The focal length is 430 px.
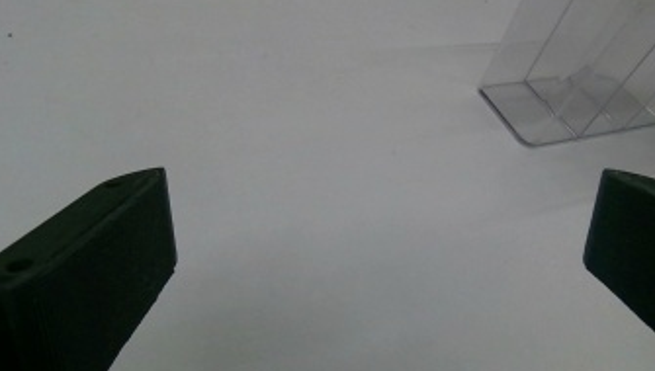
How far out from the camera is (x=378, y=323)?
0.17 m

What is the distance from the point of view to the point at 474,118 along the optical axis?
262 mm

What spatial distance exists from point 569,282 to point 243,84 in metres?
0.20

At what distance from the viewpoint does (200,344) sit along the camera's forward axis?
0.16 metres

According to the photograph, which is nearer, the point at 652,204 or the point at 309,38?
the point at 652,204

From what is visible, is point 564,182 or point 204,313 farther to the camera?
point 564,182

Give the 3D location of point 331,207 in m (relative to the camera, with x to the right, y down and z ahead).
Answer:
(0.002, 0.011, 0.204)

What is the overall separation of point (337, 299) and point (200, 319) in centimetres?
5.3

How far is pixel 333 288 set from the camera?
0.18 metres

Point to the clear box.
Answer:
[601, 53]

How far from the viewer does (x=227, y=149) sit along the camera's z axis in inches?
8.60

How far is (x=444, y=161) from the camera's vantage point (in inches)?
9.23

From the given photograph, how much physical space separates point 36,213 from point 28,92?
8.1 centimetres

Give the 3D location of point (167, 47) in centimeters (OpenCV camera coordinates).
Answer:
(-9.8, -8.4, 26.4)

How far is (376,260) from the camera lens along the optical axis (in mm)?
189

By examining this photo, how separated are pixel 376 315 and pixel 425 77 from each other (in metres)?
0.17

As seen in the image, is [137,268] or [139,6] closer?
[137,268]

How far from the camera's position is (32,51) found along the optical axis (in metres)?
0.24
